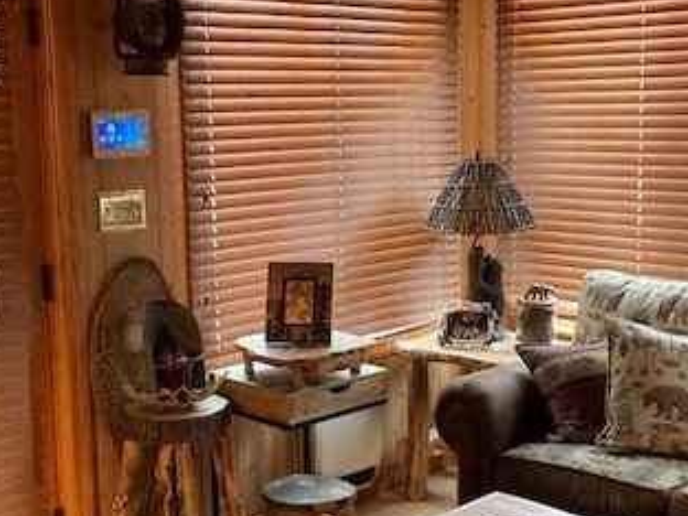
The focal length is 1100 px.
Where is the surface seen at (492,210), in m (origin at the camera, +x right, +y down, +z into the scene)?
(0.55, -0.18, 4.05)

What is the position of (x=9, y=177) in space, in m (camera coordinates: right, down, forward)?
(-1.01, -0.24, 3.40)

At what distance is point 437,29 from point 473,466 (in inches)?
74.1

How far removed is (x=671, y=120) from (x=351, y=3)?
128 cm

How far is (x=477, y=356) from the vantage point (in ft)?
13.0

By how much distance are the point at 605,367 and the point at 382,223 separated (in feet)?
3.96

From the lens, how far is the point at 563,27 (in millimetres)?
4301

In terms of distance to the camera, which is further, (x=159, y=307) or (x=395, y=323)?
(x=395, y=323)

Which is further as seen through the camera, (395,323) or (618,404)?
(395,323)

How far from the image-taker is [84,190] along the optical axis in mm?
3459

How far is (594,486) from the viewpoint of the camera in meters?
3.18

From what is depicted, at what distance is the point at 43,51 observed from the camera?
3.39 metres

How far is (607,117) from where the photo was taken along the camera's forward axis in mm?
4198

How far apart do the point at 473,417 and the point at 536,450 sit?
0.74ft

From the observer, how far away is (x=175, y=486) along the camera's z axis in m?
3.52

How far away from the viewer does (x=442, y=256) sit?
464 centimetres

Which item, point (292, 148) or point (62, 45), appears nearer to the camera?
point (62, 45)

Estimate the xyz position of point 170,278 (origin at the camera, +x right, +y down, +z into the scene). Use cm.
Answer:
(-58, 7, 372)

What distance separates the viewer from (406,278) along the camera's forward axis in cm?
449

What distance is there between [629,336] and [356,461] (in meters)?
1.26

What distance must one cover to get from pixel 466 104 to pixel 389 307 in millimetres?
934
